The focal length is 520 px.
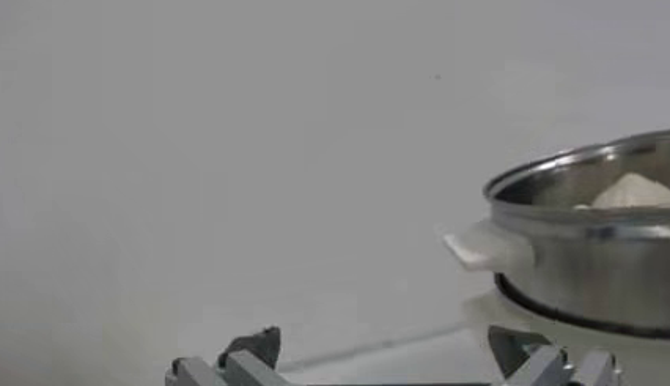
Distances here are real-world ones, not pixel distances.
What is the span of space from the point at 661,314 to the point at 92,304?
0.623 metres

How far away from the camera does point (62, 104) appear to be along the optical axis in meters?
0.623

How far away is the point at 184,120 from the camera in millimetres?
631

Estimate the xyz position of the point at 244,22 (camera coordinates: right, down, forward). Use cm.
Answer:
(-10.5, -19.9, 62.0)

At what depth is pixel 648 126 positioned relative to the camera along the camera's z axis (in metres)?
0.660

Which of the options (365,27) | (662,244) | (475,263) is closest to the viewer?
(662,244)

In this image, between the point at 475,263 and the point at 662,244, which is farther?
the point at 475,263

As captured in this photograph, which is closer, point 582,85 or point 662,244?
point 662,244

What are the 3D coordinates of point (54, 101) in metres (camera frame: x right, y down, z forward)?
(-0.328, -0.106, 0.622)

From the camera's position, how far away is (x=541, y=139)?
652mm

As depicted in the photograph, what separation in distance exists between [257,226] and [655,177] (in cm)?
44.0

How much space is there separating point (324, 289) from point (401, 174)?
177 mm

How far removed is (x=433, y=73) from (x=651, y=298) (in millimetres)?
425

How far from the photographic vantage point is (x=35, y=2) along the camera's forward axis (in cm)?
60.7

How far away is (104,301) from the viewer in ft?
2.148

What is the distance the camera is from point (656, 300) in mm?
263

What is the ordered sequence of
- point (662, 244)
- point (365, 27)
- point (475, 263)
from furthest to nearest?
point (365, 27)
point (475, 263)
point (662, 244)

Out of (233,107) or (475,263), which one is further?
(233,107)

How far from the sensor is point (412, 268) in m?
0.665

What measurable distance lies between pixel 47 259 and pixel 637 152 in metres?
0.672

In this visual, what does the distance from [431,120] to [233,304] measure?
1.121 feet

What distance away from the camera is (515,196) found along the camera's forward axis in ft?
1.439

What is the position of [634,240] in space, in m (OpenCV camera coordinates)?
(0.158, 0.025, 0.263)
